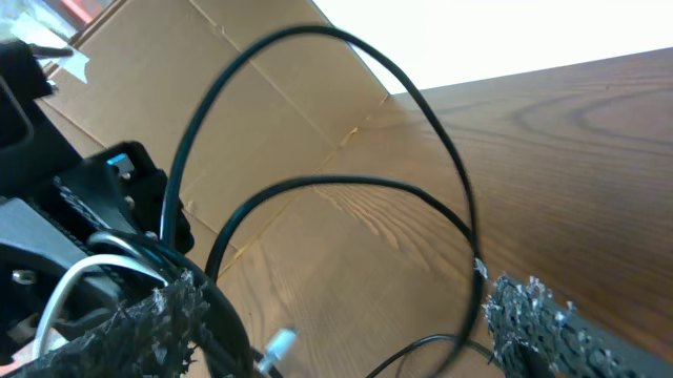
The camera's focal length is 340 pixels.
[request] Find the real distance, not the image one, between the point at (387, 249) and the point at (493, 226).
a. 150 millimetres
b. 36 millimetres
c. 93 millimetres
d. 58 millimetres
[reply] a.
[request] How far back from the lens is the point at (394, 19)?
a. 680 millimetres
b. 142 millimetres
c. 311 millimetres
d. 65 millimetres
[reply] a.
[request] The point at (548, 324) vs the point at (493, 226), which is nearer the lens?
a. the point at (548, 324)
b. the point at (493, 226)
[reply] a.
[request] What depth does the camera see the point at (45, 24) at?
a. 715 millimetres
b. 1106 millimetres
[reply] a.
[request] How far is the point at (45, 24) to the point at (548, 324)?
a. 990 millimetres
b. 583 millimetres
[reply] a.
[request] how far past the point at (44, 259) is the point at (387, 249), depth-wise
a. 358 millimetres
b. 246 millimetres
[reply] a.
